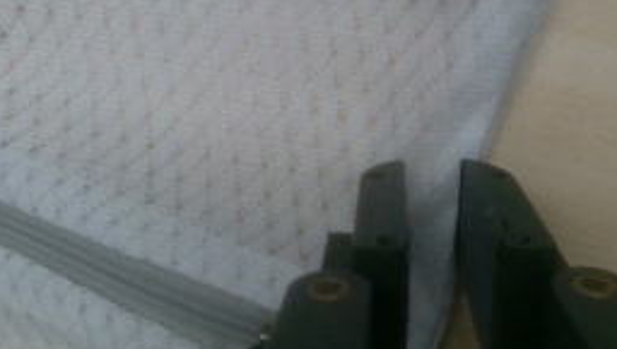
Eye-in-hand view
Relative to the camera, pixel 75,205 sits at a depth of 0.12m.
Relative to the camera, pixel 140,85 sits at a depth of 0.11m.
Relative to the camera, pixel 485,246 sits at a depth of 0.08m.
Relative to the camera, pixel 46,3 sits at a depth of 0.14m.
